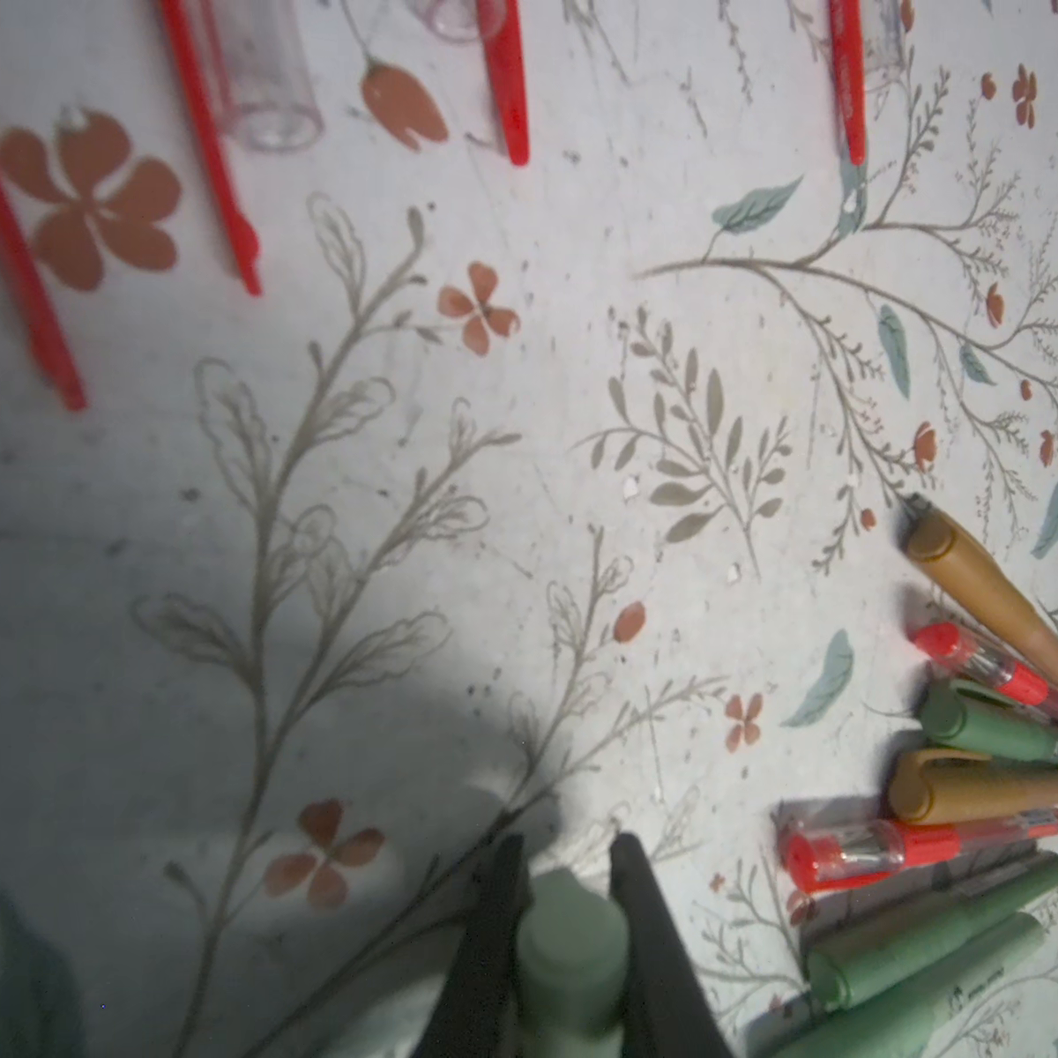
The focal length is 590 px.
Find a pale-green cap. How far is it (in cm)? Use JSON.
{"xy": [569, 954], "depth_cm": 6.8}
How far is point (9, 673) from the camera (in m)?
0.063
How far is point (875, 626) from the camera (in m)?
0.148
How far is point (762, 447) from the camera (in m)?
0.123
